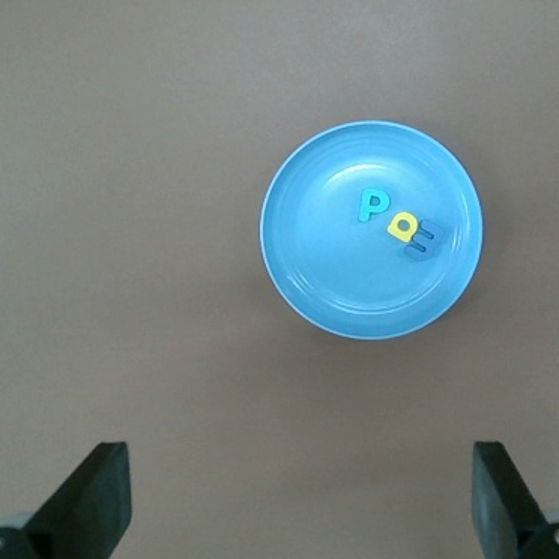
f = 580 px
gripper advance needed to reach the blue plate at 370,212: 15 in
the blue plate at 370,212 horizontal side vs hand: right
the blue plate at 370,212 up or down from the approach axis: up
